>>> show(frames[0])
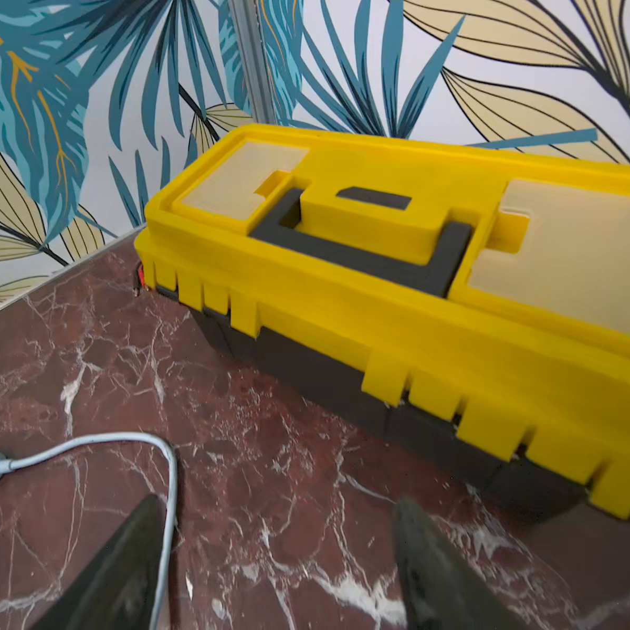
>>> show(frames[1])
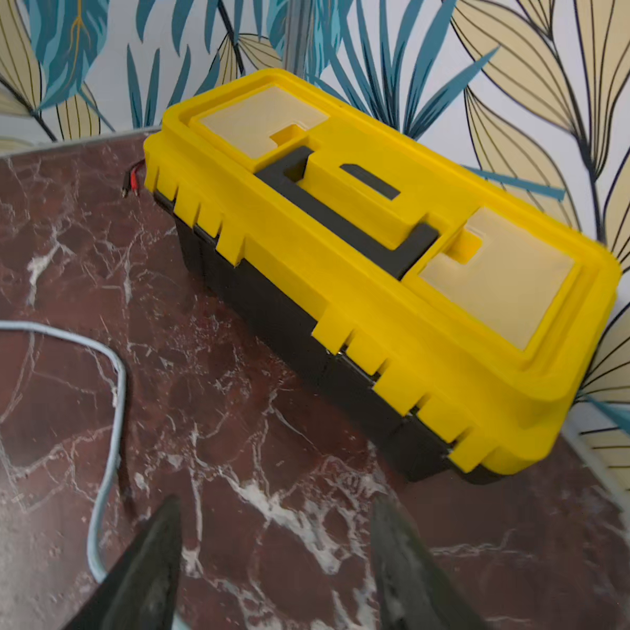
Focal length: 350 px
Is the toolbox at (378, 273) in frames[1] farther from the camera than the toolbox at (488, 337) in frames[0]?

yes

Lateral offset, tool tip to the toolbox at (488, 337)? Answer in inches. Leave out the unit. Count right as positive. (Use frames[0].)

3.7

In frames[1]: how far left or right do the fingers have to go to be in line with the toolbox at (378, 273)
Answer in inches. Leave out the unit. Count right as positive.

2.4

